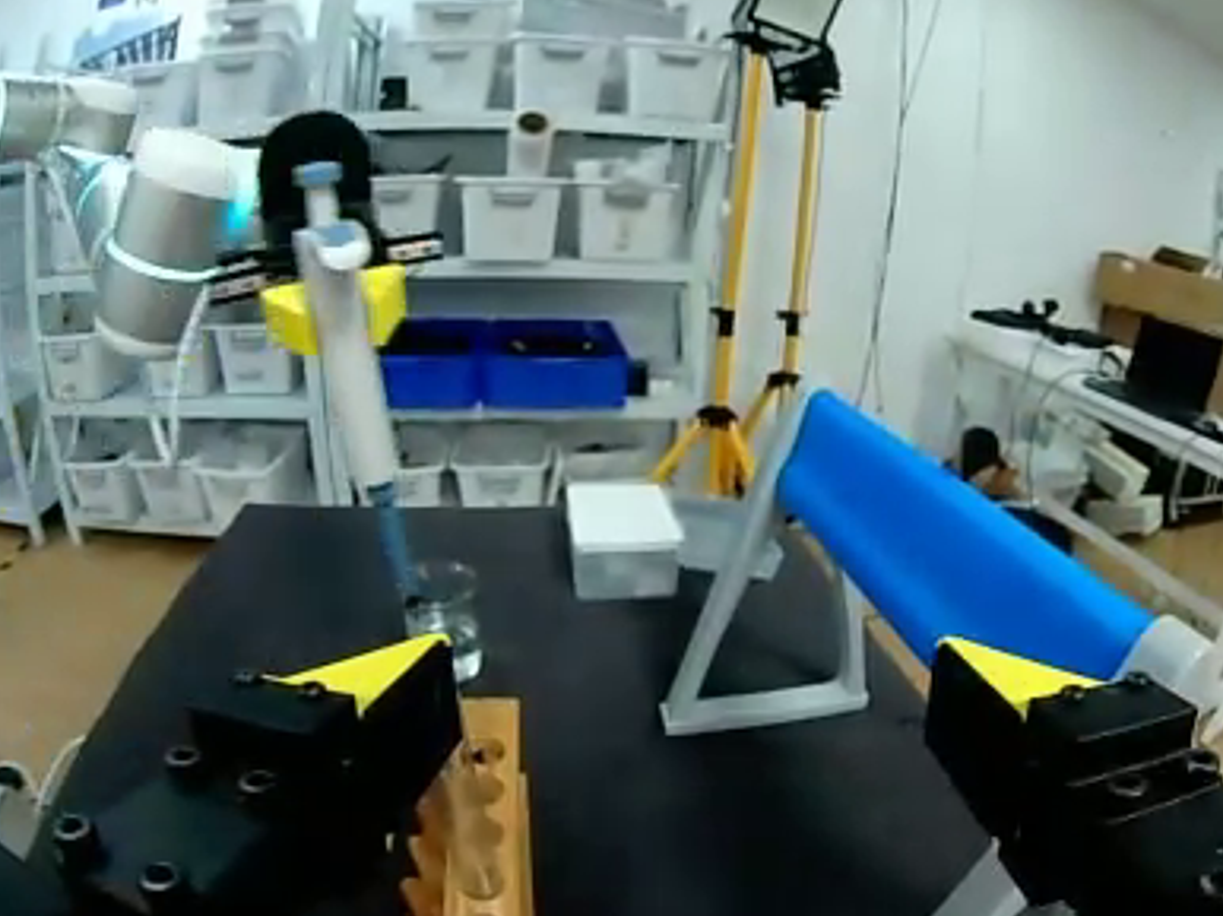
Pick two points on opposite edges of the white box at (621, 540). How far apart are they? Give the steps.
Real size ≈ 10.5 cm
Edge pixels: (572, 543), (683, 537)
Apparent size = sqrt((683 - 572)^2 + (543 - 537)^2) = 111 px
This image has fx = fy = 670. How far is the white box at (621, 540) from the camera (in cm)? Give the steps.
Distance from the camera = focal length * real size / apparent size = 670 * 10.5 / 111 = 63.4 cm
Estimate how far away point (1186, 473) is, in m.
2.545
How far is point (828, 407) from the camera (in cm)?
37.9
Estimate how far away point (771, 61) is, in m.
2.001
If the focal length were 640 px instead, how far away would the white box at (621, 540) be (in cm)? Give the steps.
Distance from the camera = focal length * real size / apparent size = 640 * 10.5 / 111 = 60.5 cm
